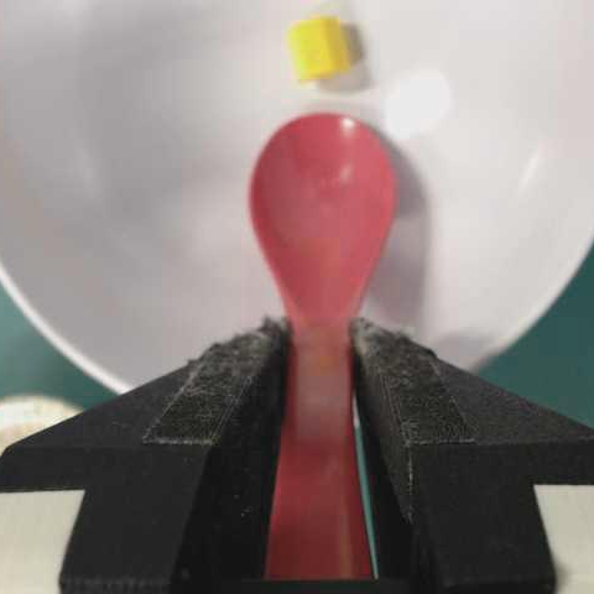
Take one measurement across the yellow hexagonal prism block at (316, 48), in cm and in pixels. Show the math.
Physical size ≈ 1.6 cm
Endpoints: (292, 54), (347, 41)
Apparent size = √((347 − 292)² + (54 − 41)²) = 57 px
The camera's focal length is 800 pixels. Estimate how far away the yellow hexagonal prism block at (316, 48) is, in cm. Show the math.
Distance = focal length × physical size ÷ apparent size = 800 × 1.6 ÷ 57 = 22.5 cm
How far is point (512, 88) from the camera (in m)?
0.200
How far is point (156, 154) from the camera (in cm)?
22.4
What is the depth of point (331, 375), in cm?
16.0
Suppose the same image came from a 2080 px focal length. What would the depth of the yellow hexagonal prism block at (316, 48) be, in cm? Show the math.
Distance = focal length × physical size ÷ apparent size = 2080 × 1.6 ÷ 57 = 58.4 cm
